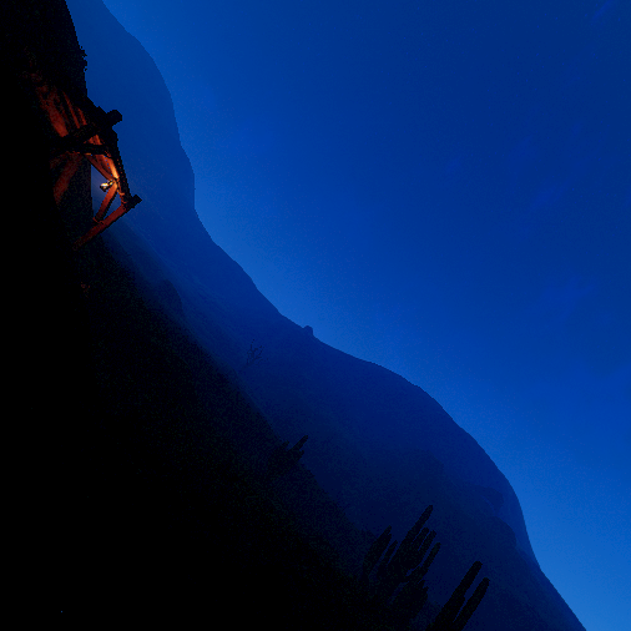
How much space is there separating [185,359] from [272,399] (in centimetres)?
3913

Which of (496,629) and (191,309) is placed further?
(191,309)

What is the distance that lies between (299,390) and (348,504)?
28476 millimetres

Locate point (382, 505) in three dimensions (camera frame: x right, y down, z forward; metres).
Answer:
(8.96, 25.76, 51.84)

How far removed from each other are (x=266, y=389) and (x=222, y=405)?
1492 inches

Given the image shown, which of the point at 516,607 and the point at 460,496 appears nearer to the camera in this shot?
the point at 516,607

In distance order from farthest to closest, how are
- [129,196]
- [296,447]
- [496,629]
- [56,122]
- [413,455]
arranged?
[413,455] > [496,629] > [296,447] > [129,196] > [56,122]

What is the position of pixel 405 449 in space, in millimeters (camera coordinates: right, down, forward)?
(17144, 25692, 73732)

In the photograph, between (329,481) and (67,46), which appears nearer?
(67,46)

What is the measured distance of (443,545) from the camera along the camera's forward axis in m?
48.5

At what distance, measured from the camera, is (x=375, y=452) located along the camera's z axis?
6909cm

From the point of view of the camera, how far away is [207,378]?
3102 cm

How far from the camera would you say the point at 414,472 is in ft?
206

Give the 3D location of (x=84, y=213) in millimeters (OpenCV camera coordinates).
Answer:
(-10235, -4406, 18286)

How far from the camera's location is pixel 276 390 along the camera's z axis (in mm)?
68864

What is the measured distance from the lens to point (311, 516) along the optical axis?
3045cm

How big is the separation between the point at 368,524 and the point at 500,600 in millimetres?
16275

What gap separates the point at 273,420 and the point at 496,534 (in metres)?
37.7

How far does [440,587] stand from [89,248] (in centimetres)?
4790

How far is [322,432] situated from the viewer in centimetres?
6243

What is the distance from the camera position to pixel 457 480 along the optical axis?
71328 mm

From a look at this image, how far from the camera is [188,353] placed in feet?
99.7

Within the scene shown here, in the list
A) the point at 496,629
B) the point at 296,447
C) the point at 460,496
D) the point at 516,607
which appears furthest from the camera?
the point at 460,496
